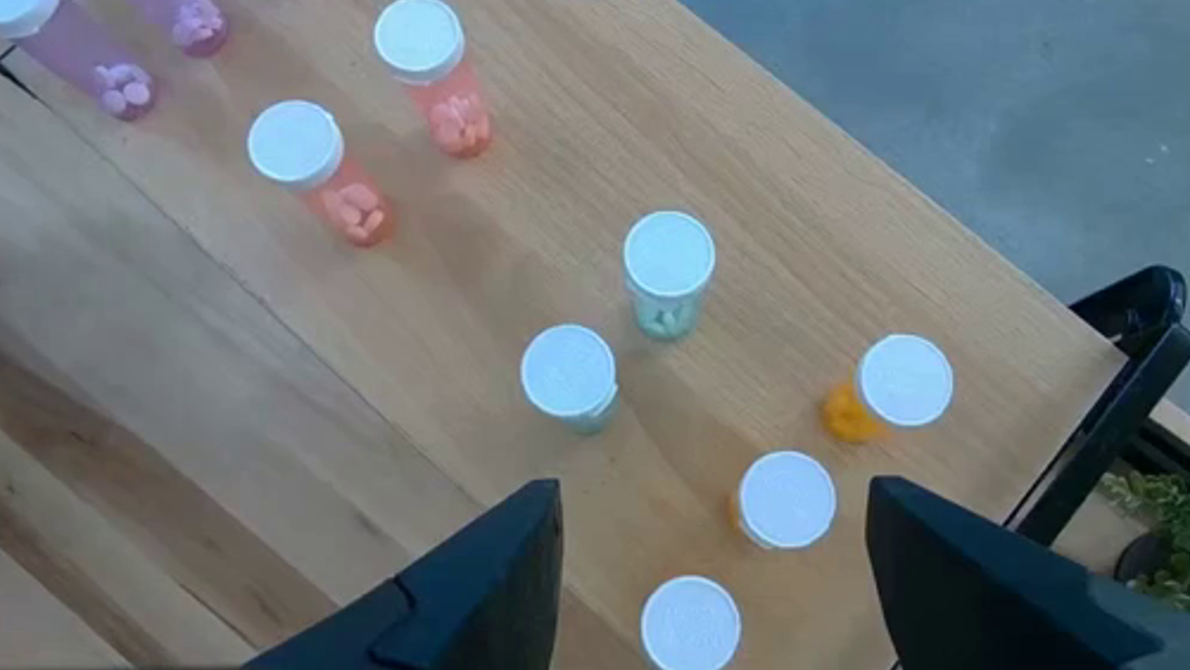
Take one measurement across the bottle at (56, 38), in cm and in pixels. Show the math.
Real span: about 2.3 cm
Opposite edges: (40, 62), (79, 6)
Apparent span = sqrt((79 - 40)^2 + (62 - 6)^2) = 68 px
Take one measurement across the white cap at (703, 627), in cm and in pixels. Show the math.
Real span: about 2.6 cm
Opposite edges: (642, 627), (739, 627)
Apparent span = 739 - 642 = 97 px
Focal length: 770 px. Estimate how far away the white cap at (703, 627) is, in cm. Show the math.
Depth = focal length * real span / apparent span = 770 * 2.6 / 97 = 20.6 cm
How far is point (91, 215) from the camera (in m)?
0.433
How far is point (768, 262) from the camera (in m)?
0.285
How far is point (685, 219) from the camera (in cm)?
22.3
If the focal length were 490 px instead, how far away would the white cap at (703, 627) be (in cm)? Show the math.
Depth = focal length * real span / apparent span = 490 * 2.6 / 97 = 13.1 cm
